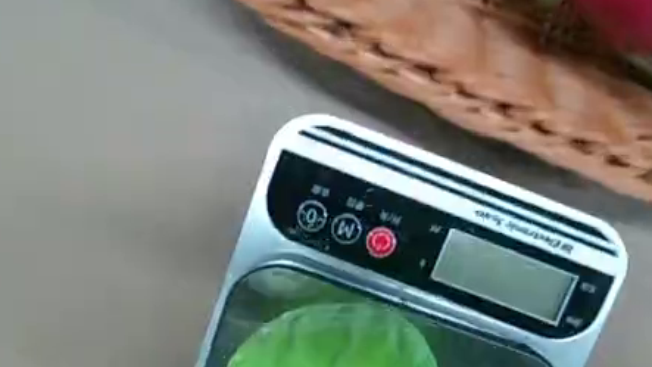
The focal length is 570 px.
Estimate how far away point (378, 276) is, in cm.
22.4
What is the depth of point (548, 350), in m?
0.226
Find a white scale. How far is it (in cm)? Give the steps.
Position in the image: (508, 276)
Edges: (236, 242), (587, 360)
Apparent span = sqrt((587 - 236)^2 + (360 - 242)^2) = 370 px
Physical span: about 14.7 cm
Distance = focal length * physical span / apparent span = 570 * 14.7 / 370 = 22.6 cm
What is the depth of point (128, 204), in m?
0.241
